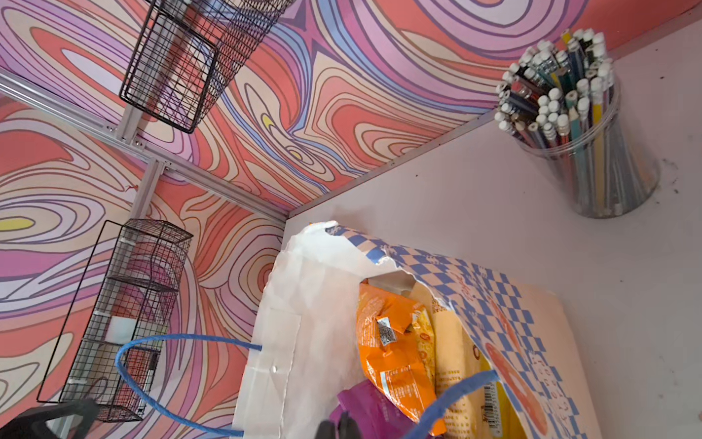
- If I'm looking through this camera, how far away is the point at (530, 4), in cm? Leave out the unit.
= 45.3
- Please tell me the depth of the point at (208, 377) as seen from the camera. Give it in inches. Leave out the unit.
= 31.4
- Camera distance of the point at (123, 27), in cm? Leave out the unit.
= 55.9
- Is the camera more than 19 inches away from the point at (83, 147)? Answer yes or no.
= Yes.
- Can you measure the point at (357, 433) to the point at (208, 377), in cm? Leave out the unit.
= 87.1
